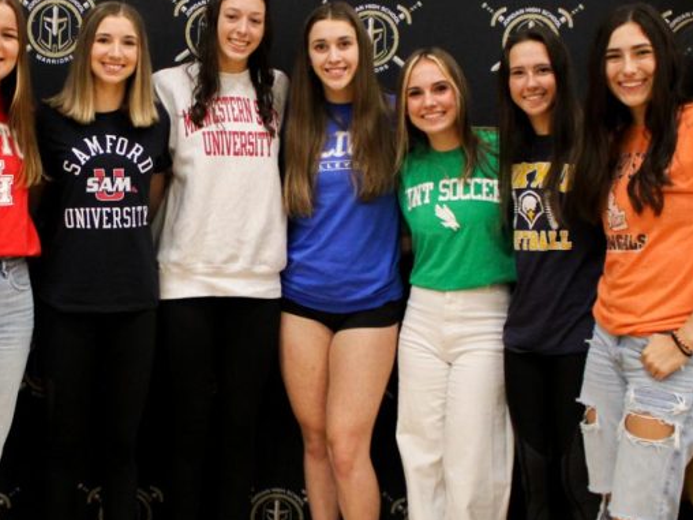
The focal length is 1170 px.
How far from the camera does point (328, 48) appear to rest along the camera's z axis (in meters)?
2.96

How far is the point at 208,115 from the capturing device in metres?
3.00

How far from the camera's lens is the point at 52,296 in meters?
2.81

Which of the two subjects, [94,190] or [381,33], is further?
[381,33]

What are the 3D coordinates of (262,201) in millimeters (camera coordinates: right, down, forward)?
(-215, -149, 2977)

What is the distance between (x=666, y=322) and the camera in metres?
2.52

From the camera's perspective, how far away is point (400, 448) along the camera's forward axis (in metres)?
3.02

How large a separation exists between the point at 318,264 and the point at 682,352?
37.0 inches

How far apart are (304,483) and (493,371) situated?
0.78 metres

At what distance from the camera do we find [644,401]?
2.52 metres

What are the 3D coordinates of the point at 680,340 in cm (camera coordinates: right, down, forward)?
(67, 16, 248)

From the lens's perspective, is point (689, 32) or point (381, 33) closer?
point (689, 32)

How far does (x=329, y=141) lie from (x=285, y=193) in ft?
0.59

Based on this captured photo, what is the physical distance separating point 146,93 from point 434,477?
121 centimetres

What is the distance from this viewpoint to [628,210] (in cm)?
259

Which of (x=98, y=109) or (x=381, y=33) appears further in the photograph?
(x=381, y=33)

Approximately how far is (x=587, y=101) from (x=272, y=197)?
2.66 ft

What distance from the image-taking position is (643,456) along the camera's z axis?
2.52 m

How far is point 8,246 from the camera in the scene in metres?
2.67

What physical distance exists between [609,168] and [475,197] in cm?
40

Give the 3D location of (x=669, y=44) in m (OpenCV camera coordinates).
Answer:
(0.67, -0.45, 2.57)
